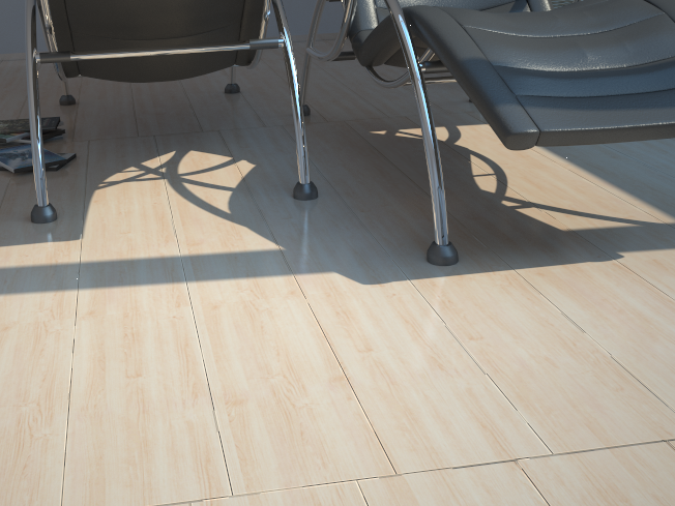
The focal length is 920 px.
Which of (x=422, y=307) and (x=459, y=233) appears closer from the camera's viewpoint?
(x=422, y=307)

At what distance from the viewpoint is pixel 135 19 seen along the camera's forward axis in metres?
2.78

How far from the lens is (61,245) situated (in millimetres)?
2359

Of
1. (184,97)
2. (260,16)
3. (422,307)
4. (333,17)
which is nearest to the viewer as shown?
(422,307)

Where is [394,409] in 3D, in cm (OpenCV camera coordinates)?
(10, 27, 158)

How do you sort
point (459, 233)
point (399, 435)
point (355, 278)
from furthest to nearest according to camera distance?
point (459, 233) → point (355, 278) → point (399, 435)

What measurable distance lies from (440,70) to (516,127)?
0.40 m

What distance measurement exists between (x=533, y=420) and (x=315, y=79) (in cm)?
326

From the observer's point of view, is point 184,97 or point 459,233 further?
point 184,97

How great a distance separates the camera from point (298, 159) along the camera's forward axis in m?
2.71

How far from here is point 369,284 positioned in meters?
2.09

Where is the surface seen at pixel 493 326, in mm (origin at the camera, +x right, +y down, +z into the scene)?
(312, 148, 1881)

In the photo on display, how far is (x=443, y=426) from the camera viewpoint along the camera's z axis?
1524mm

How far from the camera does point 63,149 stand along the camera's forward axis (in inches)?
131

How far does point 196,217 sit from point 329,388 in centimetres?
105

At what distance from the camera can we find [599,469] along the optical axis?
4.63 ft

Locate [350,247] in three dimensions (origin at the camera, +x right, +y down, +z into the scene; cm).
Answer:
(3, -1, 232)

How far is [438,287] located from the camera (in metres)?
2.07

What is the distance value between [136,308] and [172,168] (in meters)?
1.16

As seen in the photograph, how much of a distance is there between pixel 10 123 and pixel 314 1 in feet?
9.03

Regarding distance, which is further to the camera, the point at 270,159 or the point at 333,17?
the point at 333,17

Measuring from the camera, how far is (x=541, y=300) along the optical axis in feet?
6.56

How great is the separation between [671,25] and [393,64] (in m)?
0.89
